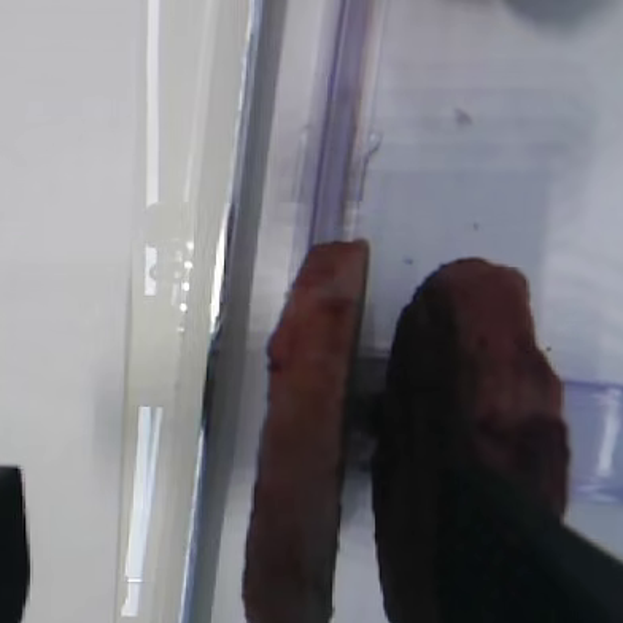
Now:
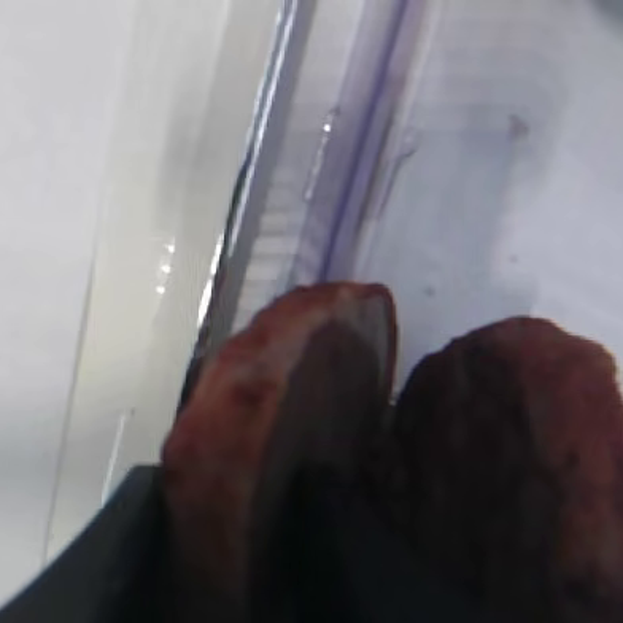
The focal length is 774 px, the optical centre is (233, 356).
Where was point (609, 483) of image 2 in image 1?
[509, 356]
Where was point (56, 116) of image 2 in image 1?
[90, 156]
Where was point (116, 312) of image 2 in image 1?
[152, 304]
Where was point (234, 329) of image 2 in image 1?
[249, 308]
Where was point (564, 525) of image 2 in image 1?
[477, 388]
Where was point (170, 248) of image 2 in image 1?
[190, 245]
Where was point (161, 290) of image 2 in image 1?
[185, 283]
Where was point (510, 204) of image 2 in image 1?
[464, 179]
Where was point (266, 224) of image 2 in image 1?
[264, 220]
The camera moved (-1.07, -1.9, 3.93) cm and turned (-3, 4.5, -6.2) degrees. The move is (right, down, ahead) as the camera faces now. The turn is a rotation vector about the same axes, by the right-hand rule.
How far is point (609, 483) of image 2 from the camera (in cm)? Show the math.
In image 1: (509, 356)
Lens distortion: small
Corrected for the turn = (509, 356) rotated by (3, -4.5, 6.2) degrees = (443, 342)
Shift in x = 443 - 609 = -166 px
Pixels from centre = 443 - 233 = 210 px
Depth = (focal length * move right - pixels from centre * move ahead) / shift = (774 * (-1.07) - 210 * 3.93) / (-166) = (-828.18 - 825.3) / (-166) = -1653.48 / (-166) = 10.0 cm
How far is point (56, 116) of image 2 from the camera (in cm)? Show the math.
In image 1: (90, 156)
Lens distortion: small
Corrected for the turn = (90, 156) rotated by (3, -4.5, 6.2) degrees = (49, 90)
Shift in y = 90 - 116 = -26 px
Pixels from centre = 90 - 356 = -266 px
Depth = (focal length * move down - pixels from centre * move ahead) / shift = (774 * (-1.9) - (-266) * 3.93) / (-26) = (-1470.6 - (-1045.38)) / (-26) = -425.22 / (-26) = 16.4 cm
